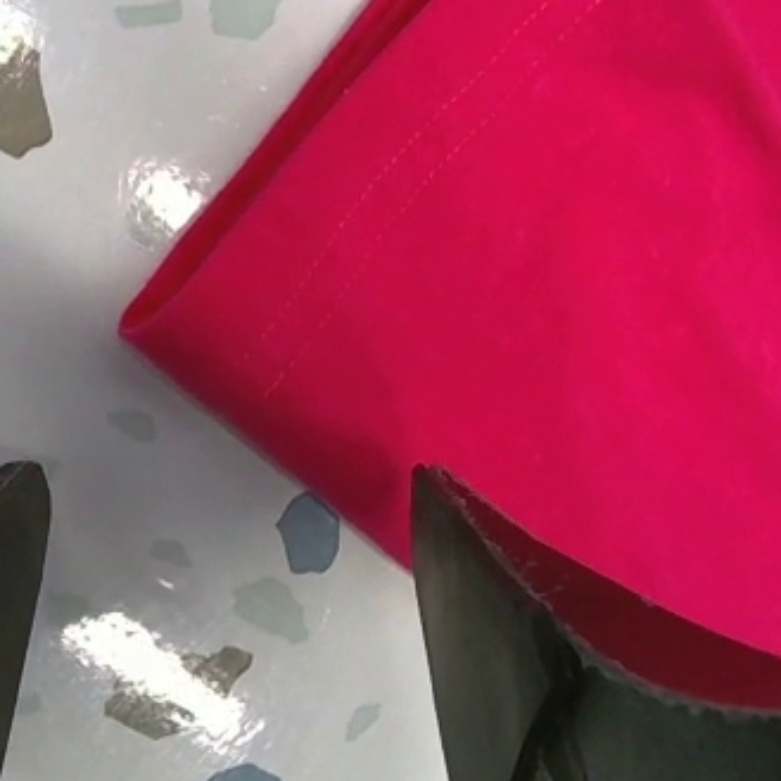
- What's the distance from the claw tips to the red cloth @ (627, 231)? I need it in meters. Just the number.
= 0.093
